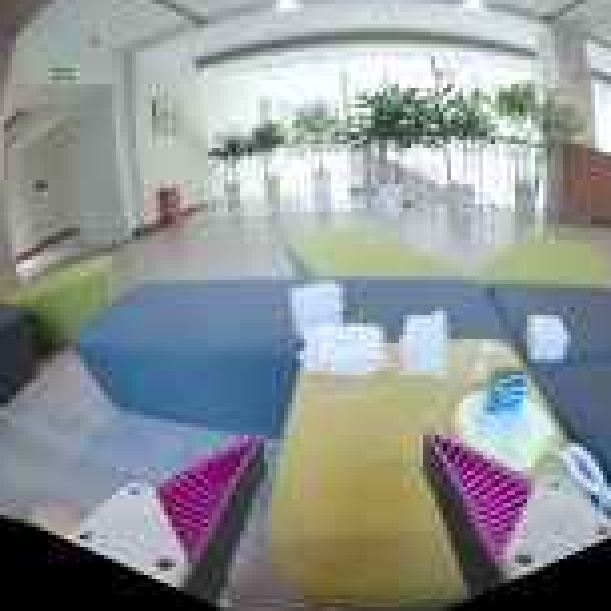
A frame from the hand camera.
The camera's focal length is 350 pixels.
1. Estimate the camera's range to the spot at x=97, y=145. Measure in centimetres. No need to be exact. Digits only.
441
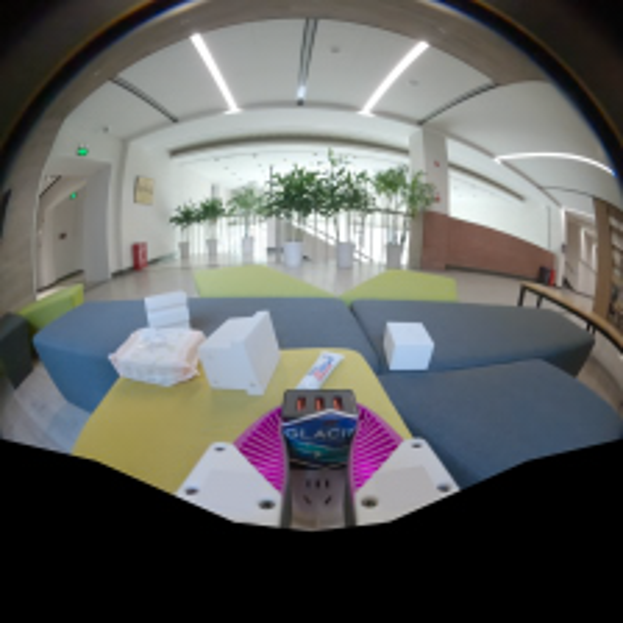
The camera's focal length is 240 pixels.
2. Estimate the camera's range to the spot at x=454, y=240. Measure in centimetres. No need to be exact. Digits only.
432
